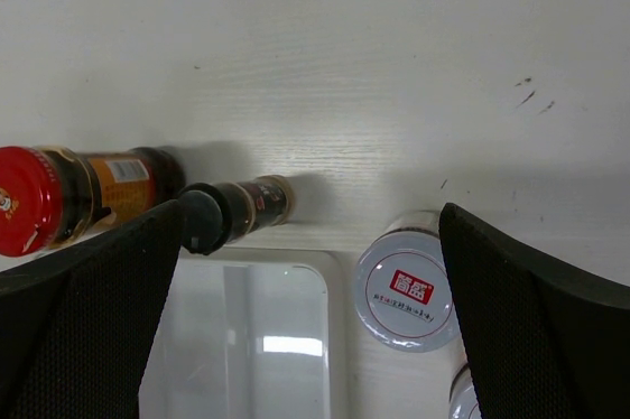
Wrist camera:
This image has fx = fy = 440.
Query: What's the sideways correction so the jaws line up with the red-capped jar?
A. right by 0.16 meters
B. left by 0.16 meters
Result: B
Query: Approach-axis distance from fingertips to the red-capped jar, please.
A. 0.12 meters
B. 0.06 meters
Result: B
